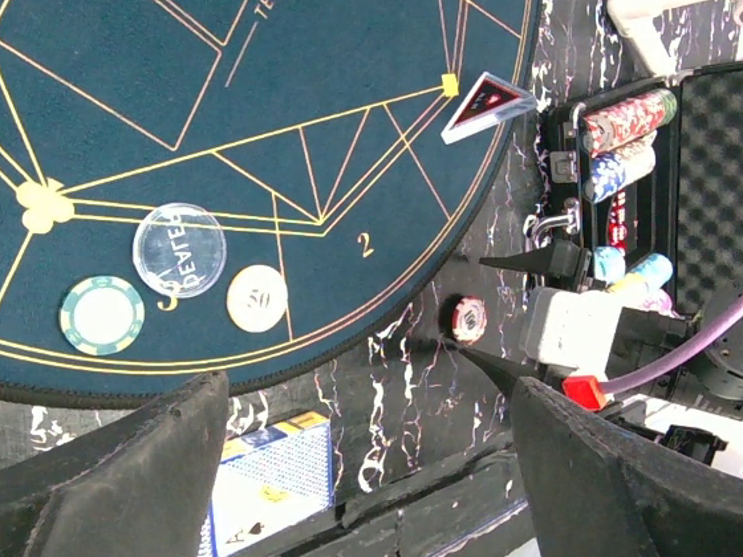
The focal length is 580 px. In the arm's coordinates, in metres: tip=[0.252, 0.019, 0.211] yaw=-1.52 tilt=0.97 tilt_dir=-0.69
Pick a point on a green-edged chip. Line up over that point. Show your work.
Green-edged chip: at (102, 305)
Going straight down, the gripper lands at: (103, 292)
Gap right in the image ≈ 0.000 m
Gap up in the image ≈ -0.007 m
Image right, in the arm's axes = (cos(yaw), sin(yaw)) = (cos(-1.52), sin(-1.52)) = (0.051, -0.999)
Image up, in the arm's axes = (-sin(yaw), cos(yaw)) = (0.999, 0.051)
Move = gap right × image right + gap up × image up = 0.000 × (0.051, -0.999) + (-0.007) × (0.999, 0.051) = (-0.007, 0.000) m
Target = tip + move = (0.252, 0.019) + (-0.007, 0.000) = (0.245, 0.019) m
Distance to move = √((-0.007)² + 0.000²) = 0.007 m
Lined up already (within 0.02 m)? 0.007 < 0.02, so yes
